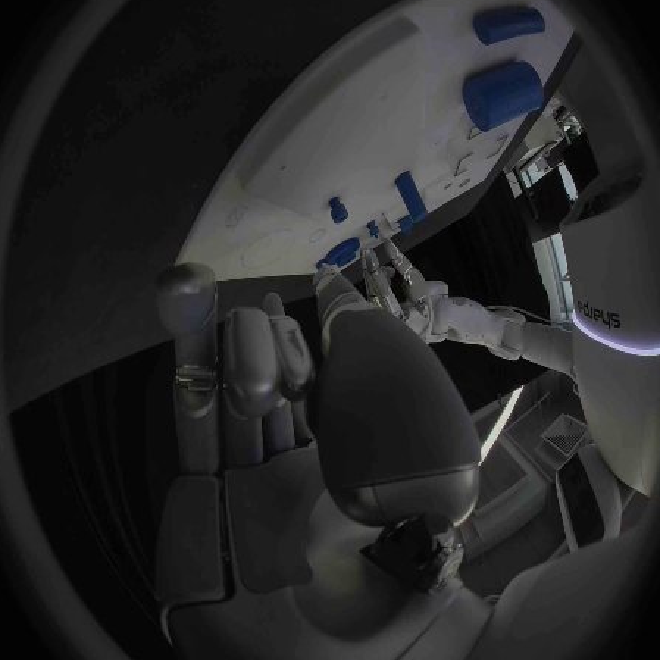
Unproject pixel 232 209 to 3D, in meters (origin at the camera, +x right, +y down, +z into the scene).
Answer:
(-0.062, -0.062, 0.108)

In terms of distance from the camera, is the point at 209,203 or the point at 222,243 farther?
the point at 222,243

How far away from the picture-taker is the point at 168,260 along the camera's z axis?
11.3 cm

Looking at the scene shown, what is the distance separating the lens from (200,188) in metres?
0.085

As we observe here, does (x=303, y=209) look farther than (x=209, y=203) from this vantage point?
Yes

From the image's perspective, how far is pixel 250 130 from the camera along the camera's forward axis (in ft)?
0.244

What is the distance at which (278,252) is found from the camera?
20.1 cm

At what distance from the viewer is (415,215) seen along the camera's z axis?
0.496ft

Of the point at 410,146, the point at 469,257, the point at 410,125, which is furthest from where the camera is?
the point at 469,257

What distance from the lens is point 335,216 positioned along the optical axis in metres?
0.137

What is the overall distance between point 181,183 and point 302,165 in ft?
0.213

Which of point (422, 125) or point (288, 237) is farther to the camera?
point (288, 237)

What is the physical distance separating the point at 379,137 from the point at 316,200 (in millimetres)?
55

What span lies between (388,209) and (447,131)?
0.400ft

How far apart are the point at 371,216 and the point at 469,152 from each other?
134 mm

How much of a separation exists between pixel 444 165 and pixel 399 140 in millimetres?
138

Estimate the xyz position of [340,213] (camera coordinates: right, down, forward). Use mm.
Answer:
(8, -68, 136)

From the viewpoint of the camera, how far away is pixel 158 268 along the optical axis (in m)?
0.111

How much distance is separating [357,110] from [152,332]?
10.39 inches

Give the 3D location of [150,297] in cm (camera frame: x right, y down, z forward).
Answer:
(-15.9, -2.3, 13.0)

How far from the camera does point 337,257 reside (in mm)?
293

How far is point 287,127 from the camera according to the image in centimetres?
6.8

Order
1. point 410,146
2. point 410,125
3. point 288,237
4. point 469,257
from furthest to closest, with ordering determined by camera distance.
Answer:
point 469,257 → point 288,237 → point 410,146 → point 410,125
